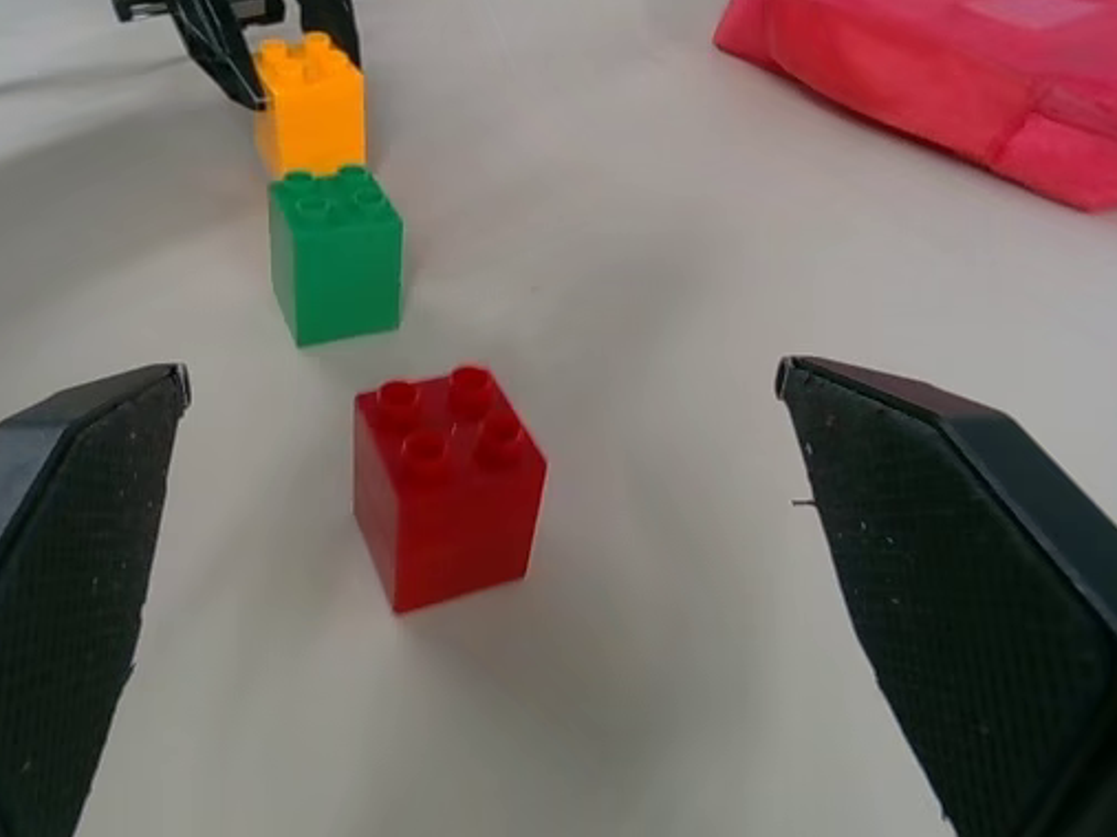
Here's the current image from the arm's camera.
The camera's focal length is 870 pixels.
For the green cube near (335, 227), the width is 39 millimetres.
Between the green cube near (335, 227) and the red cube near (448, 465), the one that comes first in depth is the red cube.
